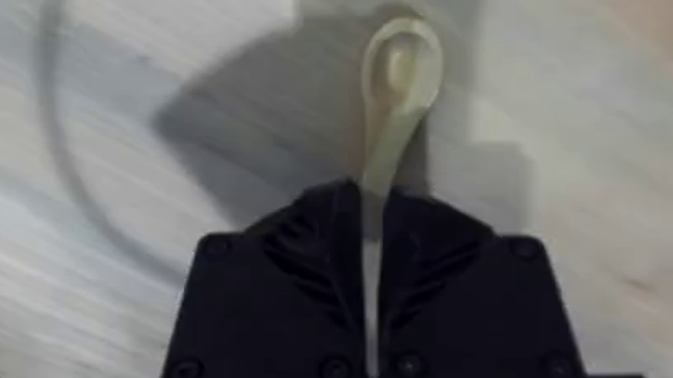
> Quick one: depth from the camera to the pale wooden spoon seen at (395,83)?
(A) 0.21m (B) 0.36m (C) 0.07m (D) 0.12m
A
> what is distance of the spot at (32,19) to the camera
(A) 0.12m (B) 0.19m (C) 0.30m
B
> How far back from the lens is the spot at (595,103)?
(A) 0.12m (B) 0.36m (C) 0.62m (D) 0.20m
D
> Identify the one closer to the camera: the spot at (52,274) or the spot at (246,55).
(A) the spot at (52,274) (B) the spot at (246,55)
B
